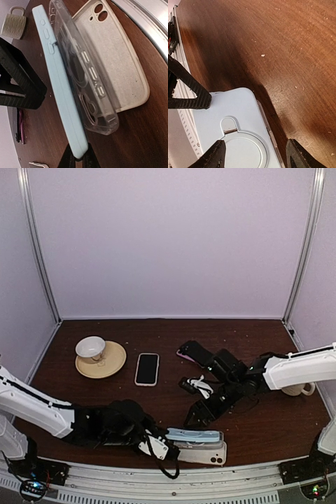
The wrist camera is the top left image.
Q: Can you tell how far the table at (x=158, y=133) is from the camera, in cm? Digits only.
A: 9.1
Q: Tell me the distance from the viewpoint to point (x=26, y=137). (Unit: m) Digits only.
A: 0.336
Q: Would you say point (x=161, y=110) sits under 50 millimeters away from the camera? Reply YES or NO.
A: NO
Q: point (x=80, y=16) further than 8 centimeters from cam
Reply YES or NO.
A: YES
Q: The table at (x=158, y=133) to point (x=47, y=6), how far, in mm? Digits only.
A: 345
